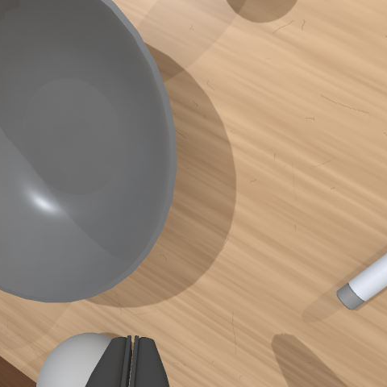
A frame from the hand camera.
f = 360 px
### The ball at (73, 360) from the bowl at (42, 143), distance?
148 millimeters.

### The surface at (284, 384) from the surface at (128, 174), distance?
177 millimeters.

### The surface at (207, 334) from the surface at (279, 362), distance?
51 millimeters.

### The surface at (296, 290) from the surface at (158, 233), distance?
103 millimeters.

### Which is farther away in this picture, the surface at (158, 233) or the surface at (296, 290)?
The surface at (296, 290).

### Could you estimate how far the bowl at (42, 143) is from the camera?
248 millimeters.

